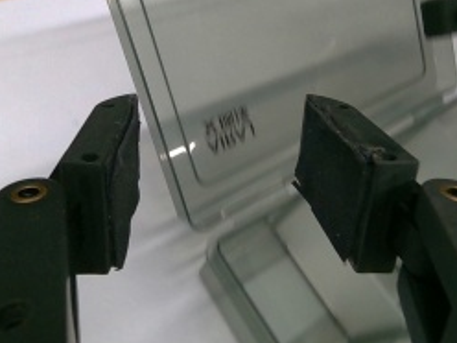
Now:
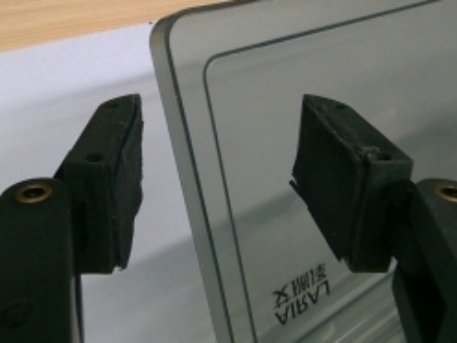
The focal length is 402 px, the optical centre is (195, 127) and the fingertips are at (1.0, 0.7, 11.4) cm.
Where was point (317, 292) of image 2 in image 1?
[244, 133]
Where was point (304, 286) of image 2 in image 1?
[230, 123]
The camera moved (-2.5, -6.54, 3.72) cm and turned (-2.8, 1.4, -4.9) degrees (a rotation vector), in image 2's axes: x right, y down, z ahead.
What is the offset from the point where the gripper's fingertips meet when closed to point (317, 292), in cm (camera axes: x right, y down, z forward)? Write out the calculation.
Same point in image 1: (244, 133)
Lens distortion: small
Without the rotation = (244, 133) rotated by (2.8, -1.4, 4.9) degrees = (234, 117)
Parallax in y = 117 - 292 = -175 px
Pixels from centre = 117 - 127 = -10 px
Depth = (focal length · move down - pixels from centre · move ahead) / parallax = (402 · (-6.54) - (-10) · 3.72) / (-175) = (-2629.08 - (-37.2)) / (-175) = -2591.88 / (-175) = 14.8 cm
Right of the camera = (x - centre x) · depth / focal length = (317 - 195) · 14.8 / 402 = 4.5 cm
Down from the camera = (y - centre y) · depth / focal length = (292 - 127) · 14.8 / 402 = 6.1 cm
Offset = (right, down, depth) - fingertips = (4.5, 6.1, 14.8) - (1.0, 0.7, 11.4) = (3.5, 5.4, 3.4) cm
Would the fingertips close on that exact spot? no
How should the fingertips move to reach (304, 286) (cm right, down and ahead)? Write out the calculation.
Same point in image 1: (230, 123)
Lens distortion: small
Without the rotation = (230, 123) rotated by (2.8, -1.4, 4.9) degrees = (221, 106)
Parallax in y = 106 - 286 = -180 px
Pixels from centre = 106 - 127 = -21 px
Depth = (focal length · move down - pixels from centre · move ahead) / parallax = (402 · (-6.54) - (-21) · 3.72) / (-180) = (-2629.08 - (-78.12)) / (-180) = -2550.96 / (-180) = 14.2 cm
Right of the camera = (x - centre x) · depth / focal length = (304 - 195) · 14.2 / 402 = 3.9 cm
Down from the camera = (y - centre y) · depth / focal length = (286 - 127) · 14.2 / 402 = 5.6 cm
Offset = (right, down, depth) - fingertips = (3.9, 5.6, 14.2) - (1.0, 0.7, 11.4) = (2.9, 4.9, 2.8) cm
Would the fingertips close on that exact spot? no
